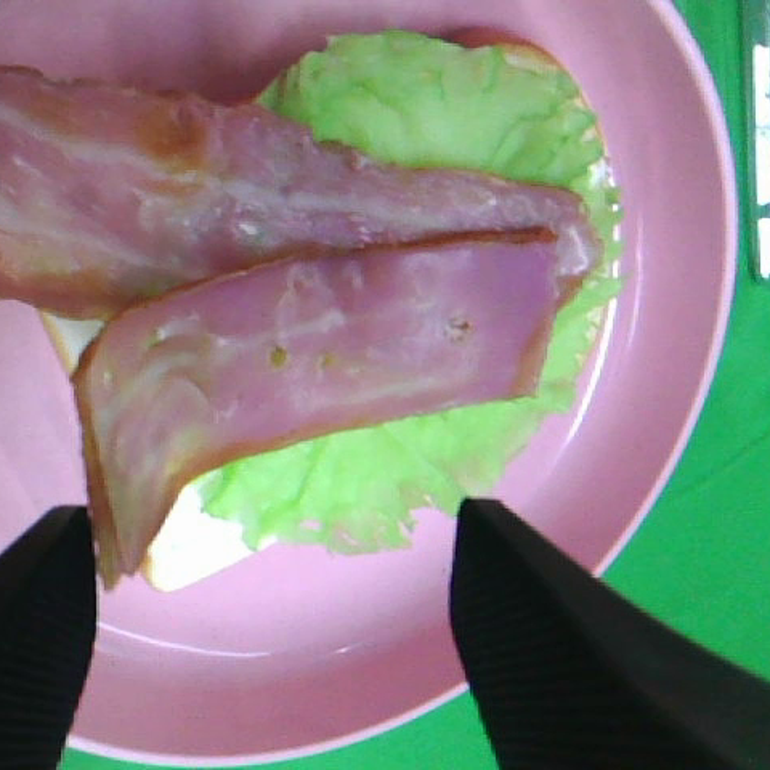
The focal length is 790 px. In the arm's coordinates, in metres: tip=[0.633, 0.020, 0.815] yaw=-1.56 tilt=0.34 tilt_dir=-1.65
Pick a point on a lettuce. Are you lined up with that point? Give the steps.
Lettuce: pixel (408, 97)
Spot straight below the gripper: (213, 457)
Error right in the image: about 0.045 m
Error up in the image: about 0.063 m
Image right, in the arm's axes = (cos(yaw), sin(yaw)) = (cos(-1.56), sin(-1.56)) = (0.011, -1.000)
Image up, in the arm's axes = (-sin(yaw), cos(yaw)) = (1.000, 0.011)
Move = error right * image right + error up * image up = 0.045 * (0.011, -1.000) + 0.063 * (1.000, 0.011) = (0.063, -0.044) m
New position = tip + move = (0.633, 0.020) + (0.063, -0.044) = (0.696, -0.024) m
Length of the move = sqrt(0.063^2 + (-0.044)^2) = 0.077 m
Lined up (within 0.02 m)? 0.077 >= 0.02, so no
